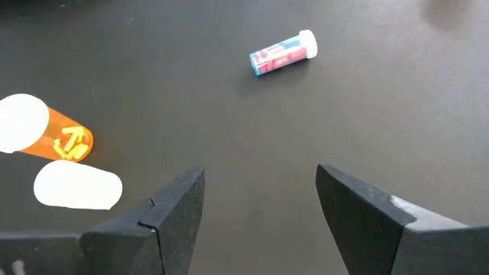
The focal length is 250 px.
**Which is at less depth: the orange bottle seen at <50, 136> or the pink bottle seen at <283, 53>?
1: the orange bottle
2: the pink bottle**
1

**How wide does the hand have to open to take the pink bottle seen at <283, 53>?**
2.2cm

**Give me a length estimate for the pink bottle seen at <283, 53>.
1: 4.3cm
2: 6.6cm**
2

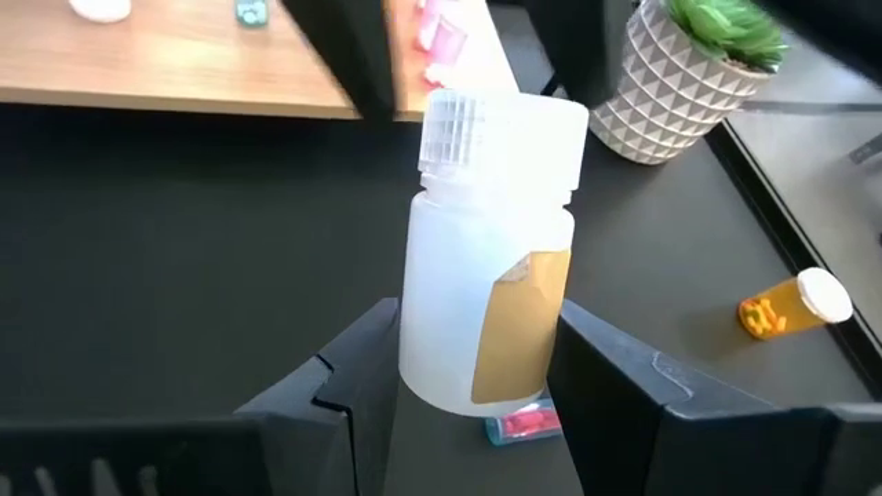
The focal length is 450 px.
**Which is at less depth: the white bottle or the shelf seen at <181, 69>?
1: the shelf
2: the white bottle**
2

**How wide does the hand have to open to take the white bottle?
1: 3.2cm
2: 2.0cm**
1

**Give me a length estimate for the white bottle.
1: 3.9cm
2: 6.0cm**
2

